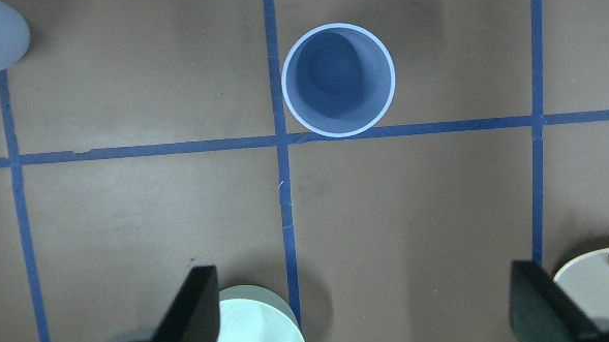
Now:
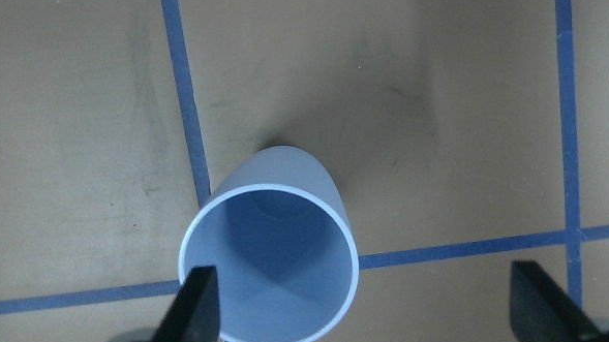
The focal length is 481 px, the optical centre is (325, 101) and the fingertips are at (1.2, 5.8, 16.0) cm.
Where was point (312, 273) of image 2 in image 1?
[356, 112]
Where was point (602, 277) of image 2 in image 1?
[558, 153]
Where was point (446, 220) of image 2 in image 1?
[447, 103]
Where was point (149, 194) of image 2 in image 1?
[235, 71]
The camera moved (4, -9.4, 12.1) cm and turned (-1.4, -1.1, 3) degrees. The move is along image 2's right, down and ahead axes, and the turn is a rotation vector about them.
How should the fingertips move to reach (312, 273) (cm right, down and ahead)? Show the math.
In image 1: (356, 112)
Lens distortion: small
With the camera's turn undone = (356, 112) rotated by (1.4, 1.1, -3) degrees = (366, 98)
Shift in y = 98 - 273 = -175 px
Pixels from centre = 98 - 101 = -3 px
Depth = (focal length * move down - pixels from centre * move ahead) / shift = (481 * (-9.4) - (-3) * 12.1) / (-175) = (-4521.4 - (-36.3)) / (-175) = -4485.1 / (-175) = 25.6 cm
Right of the camera = (x - centre x) * depth / focal length = (312 - 325) * 25.6 / 481 = -0.7 cm
Down from the camera = (y - centre y) * depth / focal length = (273 - 101) * 25.6 / 481 = 9.2 cm
From the fingertips = (right, down, depth) - fingertips = (-0.7, 9.2, 25.6) - (1.2, 5.8, 16.0) = (-1.9, 3.4, 9.6) cm
Between the fingers? no
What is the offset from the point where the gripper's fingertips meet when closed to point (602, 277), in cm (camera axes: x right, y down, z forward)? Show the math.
In image 1: (558, 153)
Lens distortion: small
With the camera's turn undone = (558, 153) rotated by (1.4, 1.1, -3) degrees = (571, 129)
Shift in y = 129 - 277 = -148 px
Pixels from centre = 129 - 101 = 28 px
Depth = (focal length * move down - pixels from centre * move ahead) / shift = (481 * (-9.4) - 28 * 12.1) / (-148) = (-4521.4 - 338.8) / (-148) = -4860.2 / (-148) = 32.8 cm
Right of the camera = (x - centre x) * depth / focal length = (602 - 325) * 32.8 / 481 = 18.9 cm
Down from the camera = (y - centre y) * depth / focal length = (277 - 101) * 32.8 / 481 = 12.0 cm
From the fingertips = (right, down, depth) - fingertips = (18.9, 12.0, 32.8) - (1.2, 5.8, 16.0) = (17.7, 6.2, 16.8) cm
Between the fingers? no
